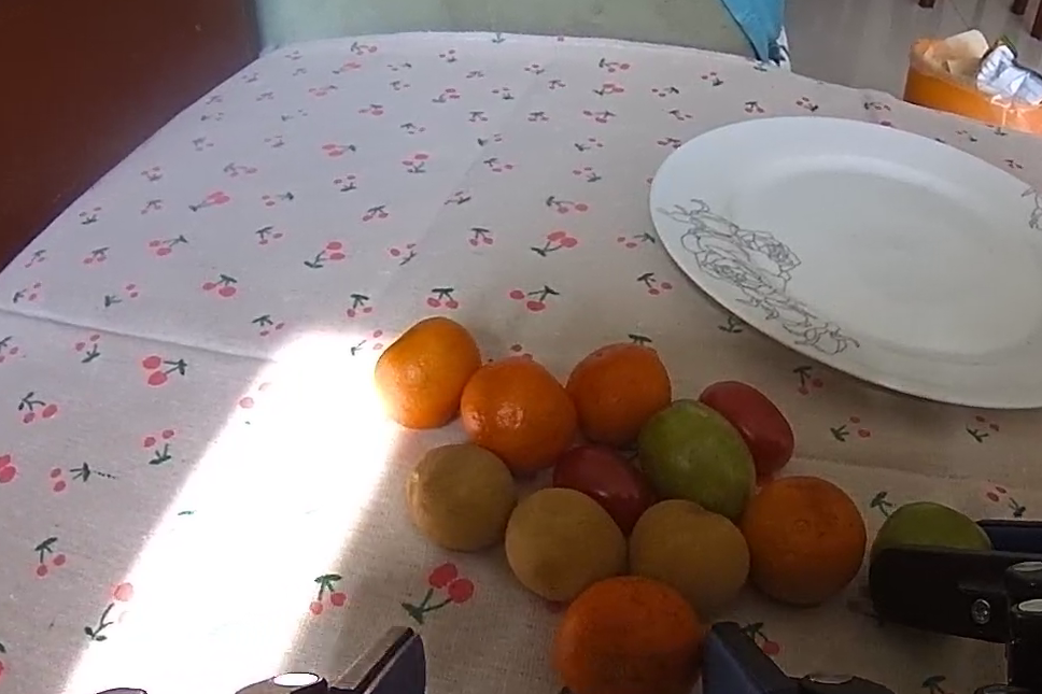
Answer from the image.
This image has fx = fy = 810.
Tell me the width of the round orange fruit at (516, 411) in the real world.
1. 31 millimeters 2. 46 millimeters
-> 1.
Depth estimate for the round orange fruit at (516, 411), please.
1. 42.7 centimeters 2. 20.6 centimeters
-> 2.
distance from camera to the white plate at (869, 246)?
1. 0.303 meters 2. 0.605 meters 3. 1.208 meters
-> 1.
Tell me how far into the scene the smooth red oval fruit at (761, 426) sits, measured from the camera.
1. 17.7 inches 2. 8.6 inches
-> 2.
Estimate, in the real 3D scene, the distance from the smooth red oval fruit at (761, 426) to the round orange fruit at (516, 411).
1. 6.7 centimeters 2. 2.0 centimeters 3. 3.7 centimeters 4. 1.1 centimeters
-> 1.
